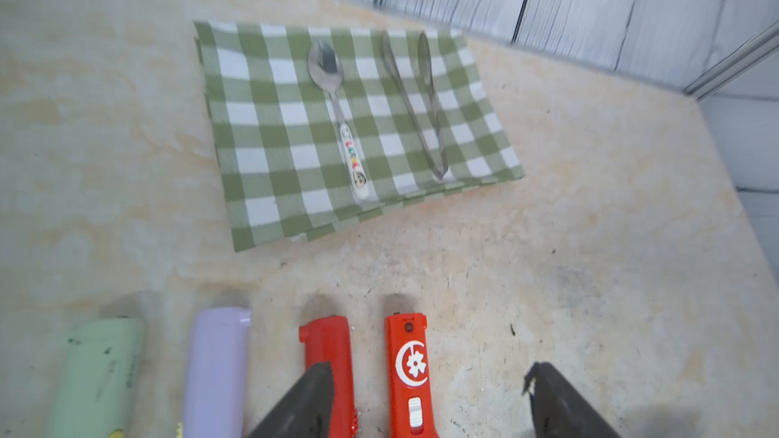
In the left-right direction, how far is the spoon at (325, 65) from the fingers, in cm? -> left 10.6
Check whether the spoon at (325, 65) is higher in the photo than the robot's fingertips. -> yes
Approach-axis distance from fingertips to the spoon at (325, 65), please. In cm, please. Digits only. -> 29.0
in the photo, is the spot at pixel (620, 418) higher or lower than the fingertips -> lower
